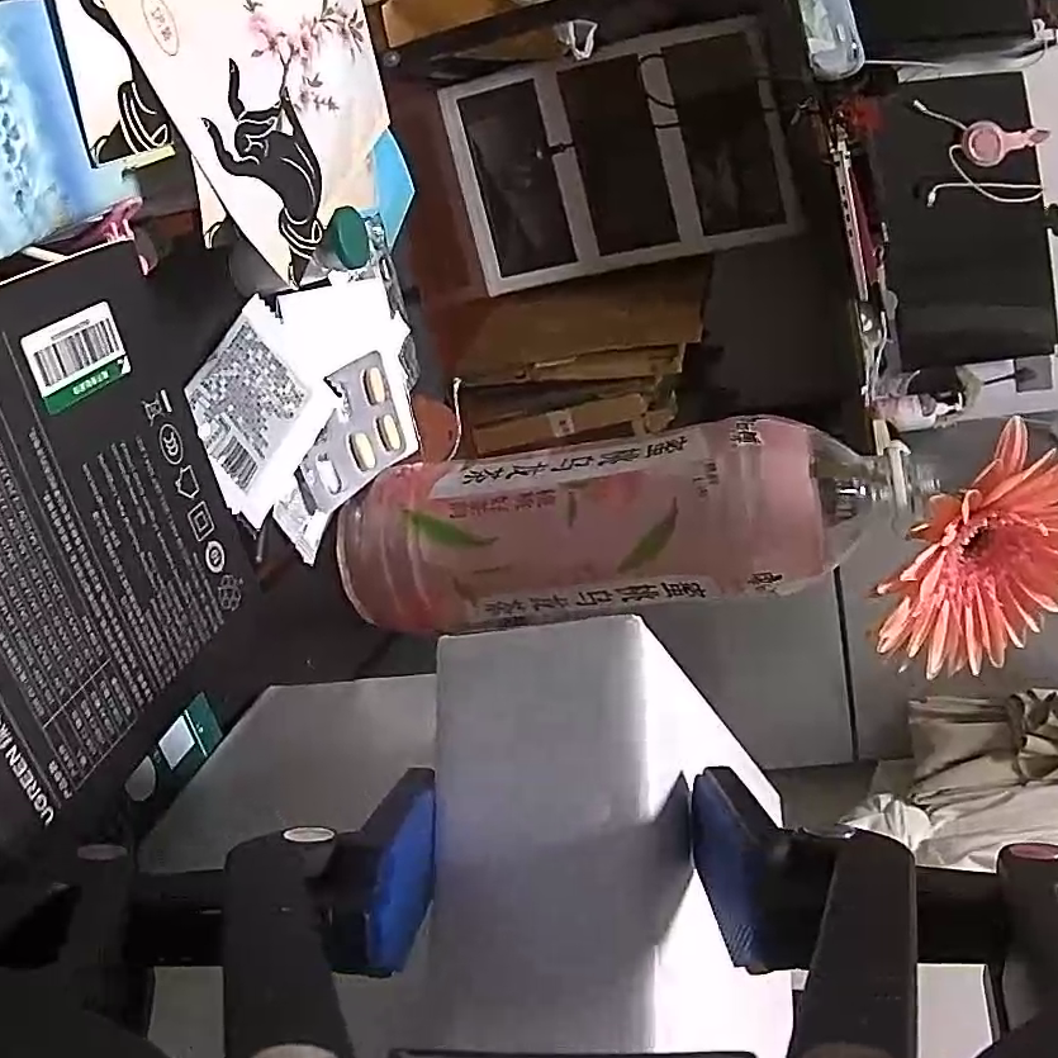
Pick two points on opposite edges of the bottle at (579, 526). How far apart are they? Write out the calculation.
Real size ≈ 20.2 cm
Opposite edges: (338, 555), (903, 489)
Apparent size = sqrt((903 - 338)^2 + (555 - 489)^2) = 569 px
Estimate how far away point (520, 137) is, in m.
1.744
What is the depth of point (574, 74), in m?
1.667
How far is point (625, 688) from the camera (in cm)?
13.5
